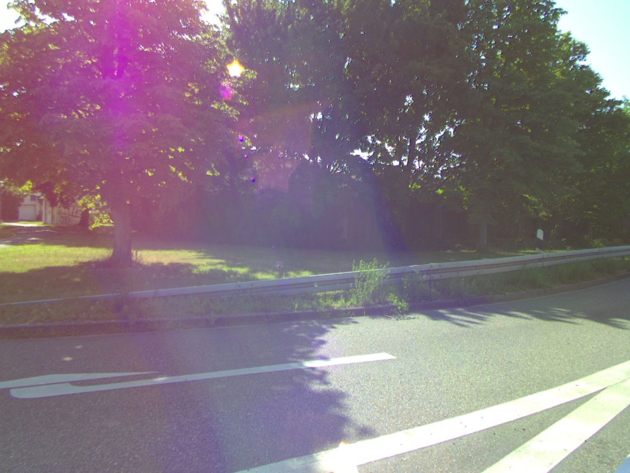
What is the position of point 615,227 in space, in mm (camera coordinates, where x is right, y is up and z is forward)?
(16803, 516, 28677)

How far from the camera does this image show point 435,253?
17.8m

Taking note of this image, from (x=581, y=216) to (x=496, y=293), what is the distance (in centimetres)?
1923

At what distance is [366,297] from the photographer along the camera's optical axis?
8.39 m

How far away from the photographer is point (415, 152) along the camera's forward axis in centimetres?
1999

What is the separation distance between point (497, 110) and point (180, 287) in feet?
46.4

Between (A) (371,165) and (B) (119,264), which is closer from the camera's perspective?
(B) (119,264)

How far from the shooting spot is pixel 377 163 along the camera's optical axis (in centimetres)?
1794

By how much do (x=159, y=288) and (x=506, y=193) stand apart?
17.7 m

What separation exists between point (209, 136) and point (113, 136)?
223cm

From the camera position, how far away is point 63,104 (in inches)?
399

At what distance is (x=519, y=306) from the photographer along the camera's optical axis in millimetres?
9210

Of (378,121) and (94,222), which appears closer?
(94,222)

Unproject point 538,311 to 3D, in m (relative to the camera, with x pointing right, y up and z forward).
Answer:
(3.83, -1.25, 8.71)

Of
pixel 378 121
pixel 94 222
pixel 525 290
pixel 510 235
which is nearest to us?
pixel 525 290

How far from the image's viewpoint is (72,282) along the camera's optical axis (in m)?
8.75

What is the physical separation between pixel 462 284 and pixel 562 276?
412cm

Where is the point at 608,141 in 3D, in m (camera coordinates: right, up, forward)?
(15.69, 4.96, 27.30)

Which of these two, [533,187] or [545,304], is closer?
[545,304]

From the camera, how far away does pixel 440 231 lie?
24.7 meters

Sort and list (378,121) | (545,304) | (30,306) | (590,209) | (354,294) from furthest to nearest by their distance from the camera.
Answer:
1. (590,209)
2. (378,121)
3. (545,304)
4. (354,294)
5. (30,306)

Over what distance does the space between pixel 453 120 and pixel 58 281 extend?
662 inches

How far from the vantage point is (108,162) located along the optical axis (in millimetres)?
9170
